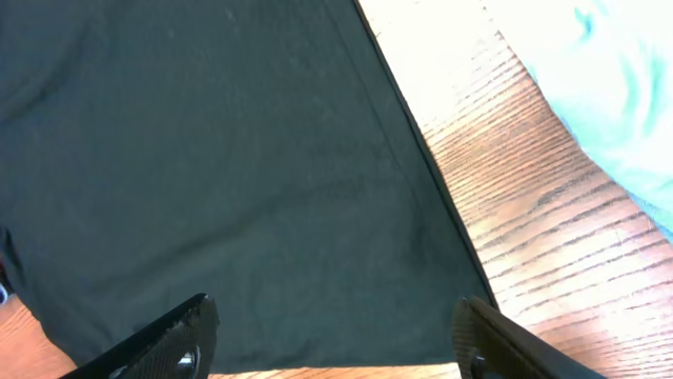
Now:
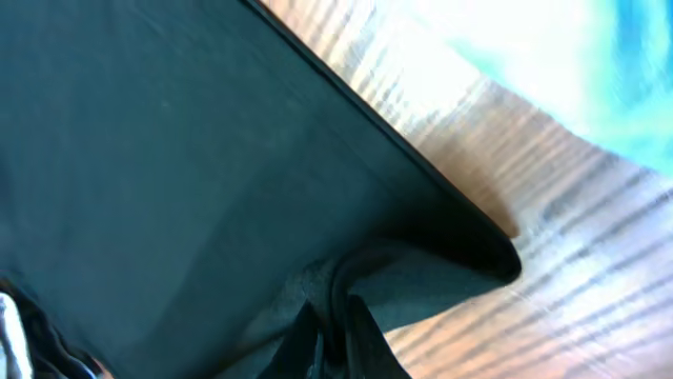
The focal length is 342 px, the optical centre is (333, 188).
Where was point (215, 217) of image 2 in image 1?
[271, 153]
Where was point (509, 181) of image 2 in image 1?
[526, 176]
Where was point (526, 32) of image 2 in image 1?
[583, 87]
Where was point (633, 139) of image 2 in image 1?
[613, 160]
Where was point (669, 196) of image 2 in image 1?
[610, 204]
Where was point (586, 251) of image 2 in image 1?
[556, 230]
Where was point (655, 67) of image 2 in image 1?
[636, 125]
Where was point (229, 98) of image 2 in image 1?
[339, 62]
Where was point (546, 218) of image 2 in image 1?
[540, 204]
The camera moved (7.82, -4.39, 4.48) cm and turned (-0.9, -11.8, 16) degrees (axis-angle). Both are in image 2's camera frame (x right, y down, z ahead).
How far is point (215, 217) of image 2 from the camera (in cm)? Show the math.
In image 1: (271, 153)
Lens distortion: small
Corrected for the turn = (271, 153) rotated by (0.9, 11.8, -16) degrees = (333, 157)
Shift in x = 333 - 215 = 118 px
Pixels from centre = 333 - 333 = 0 px
Depth = (focal length * move right - pixels from centre * move ahead) / shift = (342 * 7.82 - 0 * 4.48) / 118 = (2674.44 - 0) / 118 = 2674.44 / 118 = 22.7 cm
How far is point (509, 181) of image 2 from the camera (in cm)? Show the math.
In image 1: (526, 176)
Lens distortion: small
Corrected for the turn = (526, 176) rotated by (0.9, 11.8, -16) degrees = (618, 97)
Shift in x = 618 - 509 = 109 px
Pixels from centre = 618 - 333 = 285 px
Depth = (focal length * move right - pixels from centre * move ahead) / shift = (342 * 7.82 - 285 * 4.48) / 109 = (2674.44 - 1276.8) / 109 = 1397.64 / 109 = 12.8 cm
